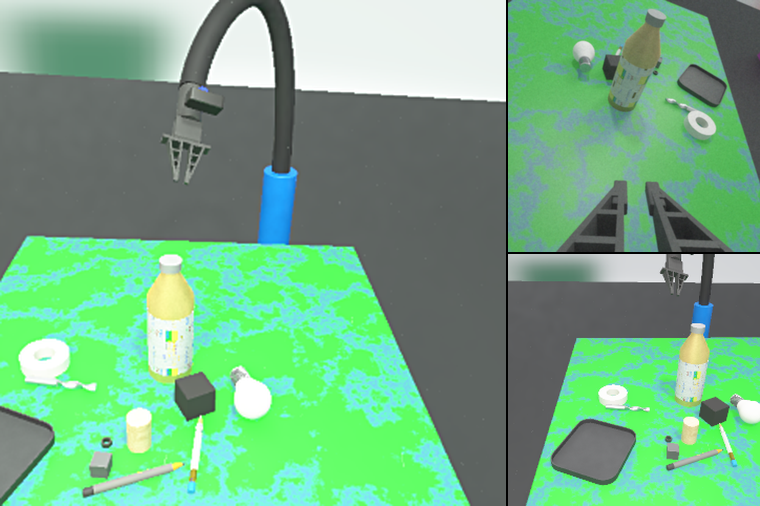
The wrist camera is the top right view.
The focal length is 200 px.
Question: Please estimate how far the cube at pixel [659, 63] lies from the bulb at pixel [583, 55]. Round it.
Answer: Approximately 22 cm

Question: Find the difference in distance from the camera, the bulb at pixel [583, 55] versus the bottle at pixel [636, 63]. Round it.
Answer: Approximately 10 cm

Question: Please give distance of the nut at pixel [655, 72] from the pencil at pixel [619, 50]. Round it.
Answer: Approximately 12 cm

